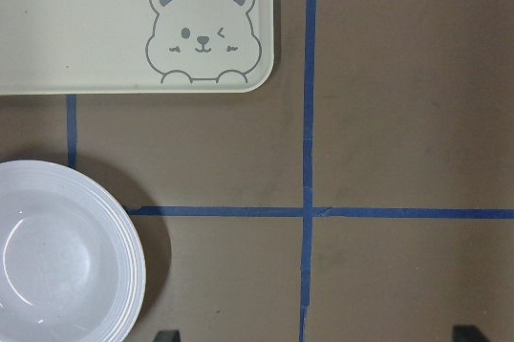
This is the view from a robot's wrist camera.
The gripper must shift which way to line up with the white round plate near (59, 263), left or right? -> My answer: left.
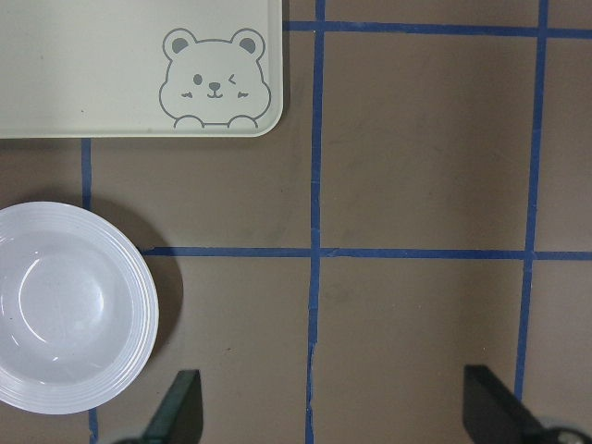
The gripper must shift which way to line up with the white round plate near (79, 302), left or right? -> My answer: left.
